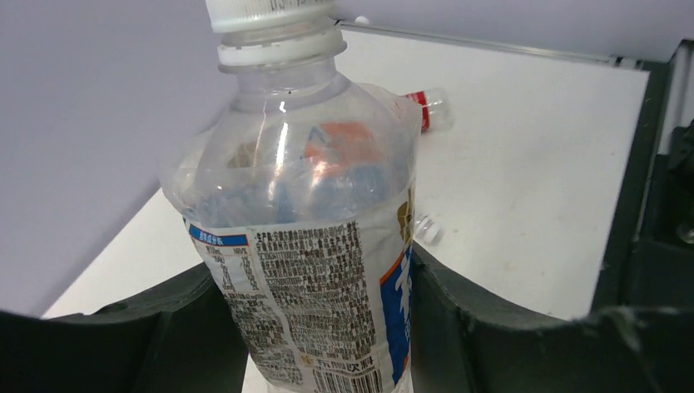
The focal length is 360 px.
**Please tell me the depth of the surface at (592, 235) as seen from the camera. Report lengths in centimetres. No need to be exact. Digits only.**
47

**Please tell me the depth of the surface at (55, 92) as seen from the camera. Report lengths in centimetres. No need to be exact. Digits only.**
49

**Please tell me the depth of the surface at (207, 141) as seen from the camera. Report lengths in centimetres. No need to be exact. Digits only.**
9

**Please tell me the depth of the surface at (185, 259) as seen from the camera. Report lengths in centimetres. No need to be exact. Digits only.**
57

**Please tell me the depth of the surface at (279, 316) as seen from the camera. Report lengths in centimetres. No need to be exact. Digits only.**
9

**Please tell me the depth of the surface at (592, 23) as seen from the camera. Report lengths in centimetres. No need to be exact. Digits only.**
65

